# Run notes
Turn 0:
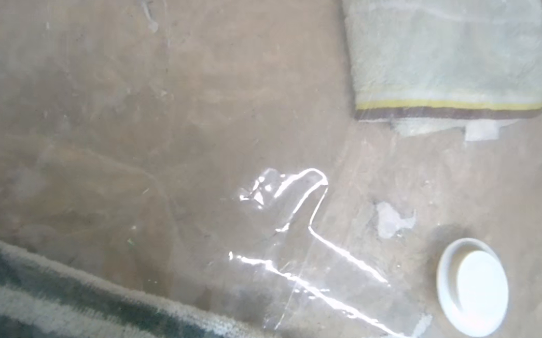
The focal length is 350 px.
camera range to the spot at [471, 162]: 23.3 cm
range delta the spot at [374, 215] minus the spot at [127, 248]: 3.8 cm
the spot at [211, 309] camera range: 16.8 cm
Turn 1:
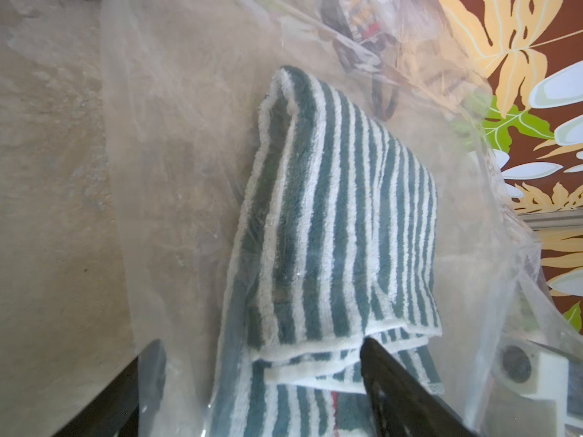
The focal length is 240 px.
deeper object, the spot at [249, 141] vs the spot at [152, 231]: The spot at [249, 141]
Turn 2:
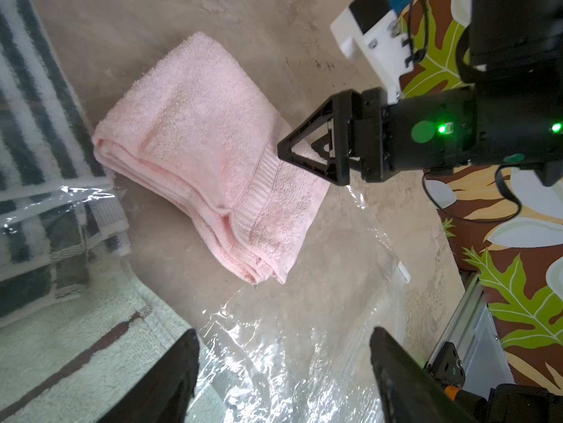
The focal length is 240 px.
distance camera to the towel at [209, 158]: 20.3 cm
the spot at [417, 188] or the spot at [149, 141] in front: The spot at [149, 141]
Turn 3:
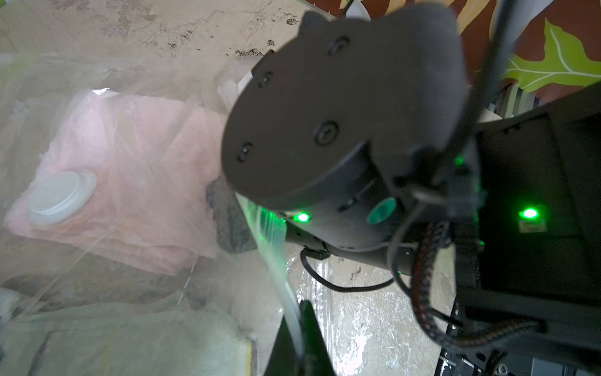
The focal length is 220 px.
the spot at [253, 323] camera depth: 22.1 cm
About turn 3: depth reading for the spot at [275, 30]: 35.9 cm
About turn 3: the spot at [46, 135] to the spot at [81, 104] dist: 4.9 cm
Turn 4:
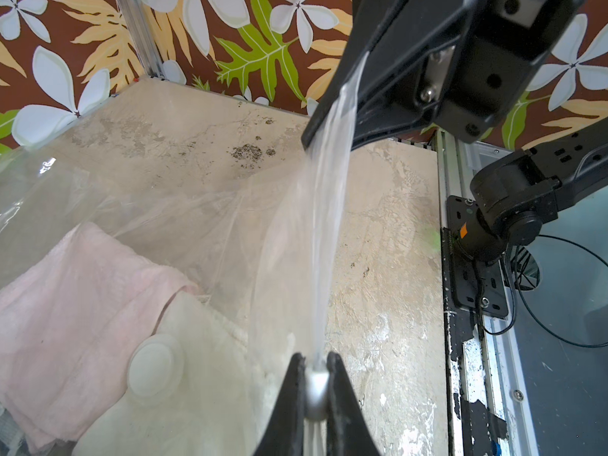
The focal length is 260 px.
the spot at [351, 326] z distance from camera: 32.4 cm
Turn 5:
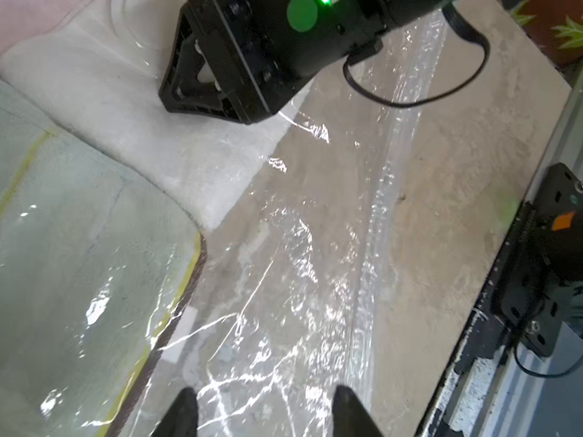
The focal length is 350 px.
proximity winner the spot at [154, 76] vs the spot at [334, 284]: The spot at [154, 76]
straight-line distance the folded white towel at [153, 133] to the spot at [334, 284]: 17.2 cm
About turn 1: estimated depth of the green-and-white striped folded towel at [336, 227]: 13.8 cm
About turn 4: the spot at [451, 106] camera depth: 13.1 cm
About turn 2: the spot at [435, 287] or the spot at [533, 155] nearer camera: The spot at [533, 155]
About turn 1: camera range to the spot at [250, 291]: 13.2 cm
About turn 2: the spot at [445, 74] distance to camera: 46.5 cm
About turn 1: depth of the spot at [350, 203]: 14.7 cm
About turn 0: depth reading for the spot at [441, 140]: 23.0 cm
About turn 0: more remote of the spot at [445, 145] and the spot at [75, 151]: The spot at [445, 145]
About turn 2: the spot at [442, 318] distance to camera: 42.9 cm
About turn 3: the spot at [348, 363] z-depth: 21.9 cm
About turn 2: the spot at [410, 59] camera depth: 20.7 cm
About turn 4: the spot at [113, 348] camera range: 25.9 cm
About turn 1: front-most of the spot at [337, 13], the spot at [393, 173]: The spot at [393, 173]
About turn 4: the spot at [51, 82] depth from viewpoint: 50.1 cm
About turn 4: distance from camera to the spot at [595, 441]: 26.3 cm
